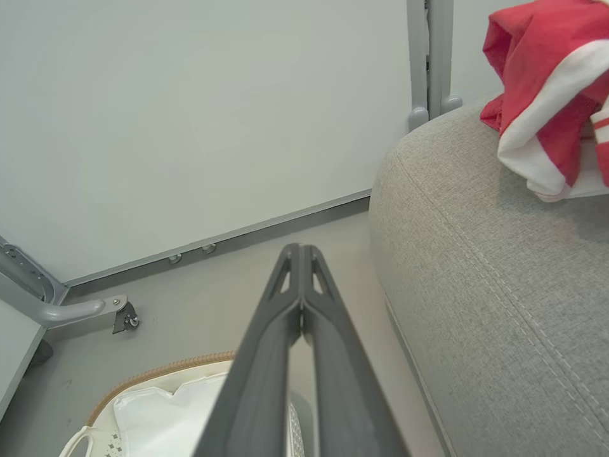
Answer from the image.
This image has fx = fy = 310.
Distance from camera to the surface at (563, 431): does it exceed 15 inches? True or false?
Answer: false
Distance from camera to the surface at (231, 115): does it exceed 11 inches? True or false?
Answer: true
Distance from camera to the surface at (516, 214): does it exceed 17 inches? True or false?
Answer: false
Distance from camera to the surface at (276, 195): does it exceed 40 inches? True or false?
Answer: false
Distance from camera to the surface at (587, 236): does it exceed 3 inches? True or false?
Answer: true
Distance from camera to the surface at (471, 216): does it exceed 5 inches? True or false?
Answer: true
Distance, the surface at (587, 236) to the surface at (556, 73), in inches? Number only.
Answer: 4.1
